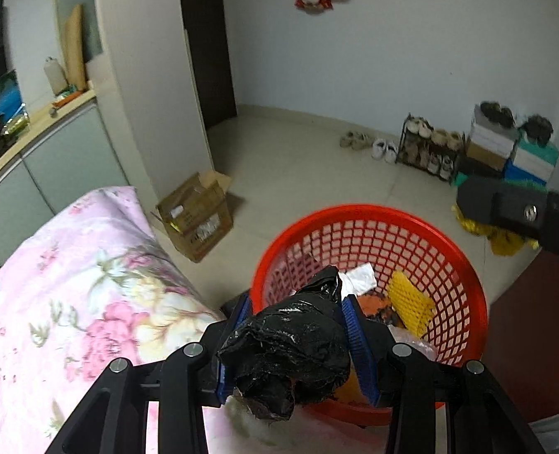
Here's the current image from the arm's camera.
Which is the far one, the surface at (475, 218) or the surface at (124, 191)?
That's the surface at (124, 191).

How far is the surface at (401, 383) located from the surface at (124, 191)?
41.9 centimetres or so.

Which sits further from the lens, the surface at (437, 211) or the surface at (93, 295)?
It would be the surface at (437, 211).

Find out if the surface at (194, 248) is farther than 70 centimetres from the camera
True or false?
True

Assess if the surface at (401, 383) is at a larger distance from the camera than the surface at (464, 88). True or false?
False

